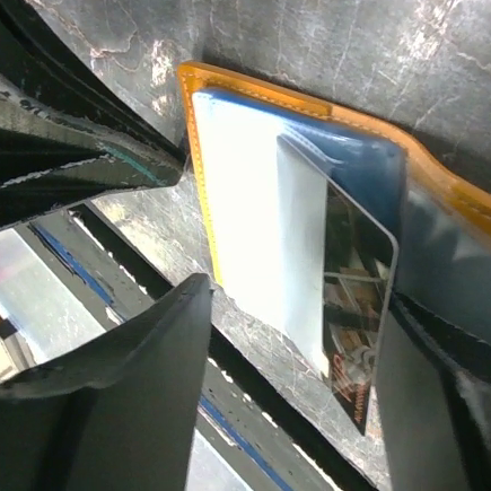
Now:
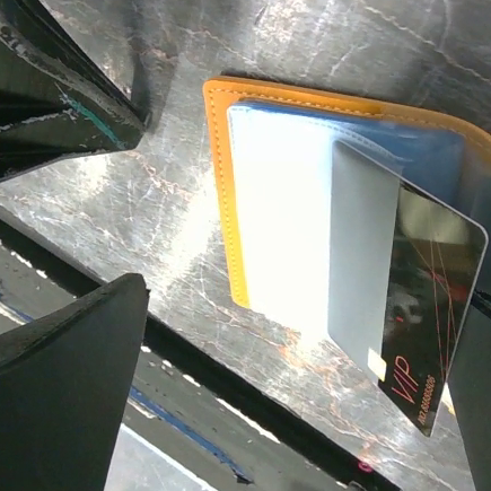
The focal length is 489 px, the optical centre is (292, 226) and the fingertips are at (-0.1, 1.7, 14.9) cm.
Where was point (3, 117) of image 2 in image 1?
[44, 163]
